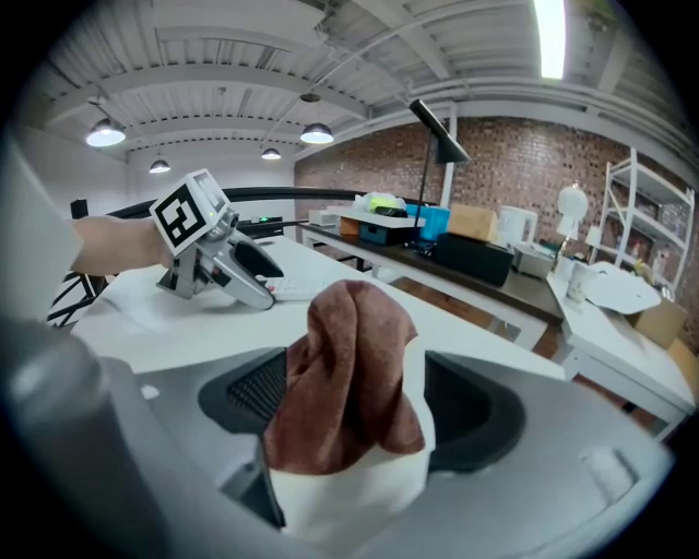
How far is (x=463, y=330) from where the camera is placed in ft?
0.608

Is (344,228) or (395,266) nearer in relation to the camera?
(395,266)

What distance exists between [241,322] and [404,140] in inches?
131.04

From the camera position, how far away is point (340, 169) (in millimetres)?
3674

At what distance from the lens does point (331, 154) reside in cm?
377.3

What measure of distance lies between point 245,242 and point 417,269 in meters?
0.431

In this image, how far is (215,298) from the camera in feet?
0.718

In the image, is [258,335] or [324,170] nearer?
[258,335]

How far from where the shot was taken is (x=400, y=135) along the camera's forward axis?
7.652ft

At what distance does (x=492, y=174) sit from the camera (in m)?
1.544

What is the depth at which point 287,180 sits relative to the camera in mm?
5277

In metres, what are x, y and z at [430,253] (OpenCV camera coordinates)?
(0.239, -0.056, 0.467)

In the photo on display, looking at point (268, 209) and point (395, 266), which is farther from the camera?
point (268, 209)

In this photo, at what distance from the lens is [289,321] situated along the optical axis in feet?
0.617

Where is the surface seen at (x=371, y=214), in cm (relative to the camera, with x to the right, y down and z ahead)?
(6.9, -19.9, 54.5)

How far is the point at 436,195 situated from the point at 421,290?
1.518 metres

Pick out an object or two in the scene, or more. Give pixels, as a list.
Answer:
- crumpled brown cloth (346, 370)

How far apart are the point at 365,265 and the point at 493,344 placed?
1.529m
